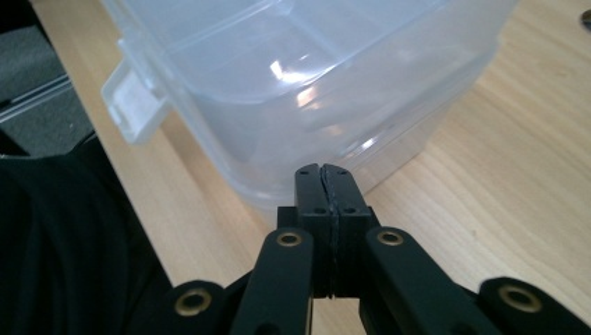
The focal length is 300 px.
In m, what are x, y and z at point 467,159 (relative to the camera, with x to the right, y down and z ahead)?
(0.156, -0.007, 0.272)

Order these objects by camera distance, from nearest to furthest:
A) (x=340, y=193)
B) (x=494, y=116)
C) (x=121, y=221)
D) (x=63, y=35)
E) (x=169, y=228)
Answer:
(x=340, y=193) < (x=169, y=228) < (x=494, y=116) < (x=121, y=221) < (x=63, y=35)

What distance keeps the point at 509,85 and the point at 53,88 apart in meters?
1.569

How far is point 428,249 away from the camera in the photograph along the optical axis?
0.788 feet

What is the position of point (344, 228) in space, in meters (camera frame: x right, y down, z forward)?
(0.013, 0.016, 0.078)

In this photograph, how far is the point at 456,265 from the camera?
0.233m

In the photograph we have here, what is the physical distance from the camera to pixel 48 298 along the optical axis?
240mm

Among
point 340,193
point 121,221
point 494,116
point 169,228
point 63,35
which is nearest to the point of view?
point 340,193

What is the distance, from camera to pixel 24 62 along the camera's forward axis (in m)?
1.338

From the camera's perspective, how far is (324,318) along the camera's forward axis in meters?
0.223

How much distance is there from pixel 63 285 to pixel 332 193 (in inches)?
10.78

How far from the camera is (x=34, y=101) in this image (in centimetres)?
123.1

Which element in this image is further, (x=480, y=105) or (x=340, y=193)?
(x=480, y=105)

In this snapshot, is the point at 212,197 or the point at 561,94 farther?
the point at 561,94

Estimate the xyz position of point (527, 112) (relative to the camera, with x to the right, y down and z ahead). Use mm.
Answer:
(224, -53, 289)

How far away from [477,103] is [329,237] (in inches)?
11.35

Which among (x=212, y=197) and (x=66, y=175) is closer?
(x=212, y=197)

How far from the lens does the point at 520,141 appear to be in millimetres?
276

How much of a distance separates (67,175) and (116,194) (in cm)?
6.2

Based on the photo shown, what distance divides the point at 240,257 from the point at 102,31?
0.347 m

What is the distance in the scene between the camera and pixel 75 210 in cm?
30.1

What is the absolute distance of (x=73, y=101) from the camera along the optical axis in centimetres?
121.7

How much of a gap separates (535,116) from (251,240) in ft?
0.950
